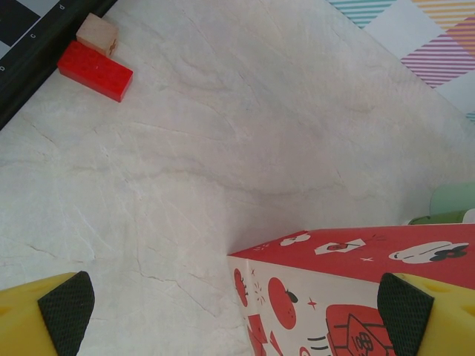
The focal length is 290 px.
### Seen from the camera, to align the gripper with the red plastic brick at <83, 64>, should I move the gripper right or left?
Left.

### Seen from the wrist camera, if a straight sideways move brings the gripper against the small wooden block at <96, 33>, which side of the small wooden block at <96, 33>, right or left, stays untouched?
Left.

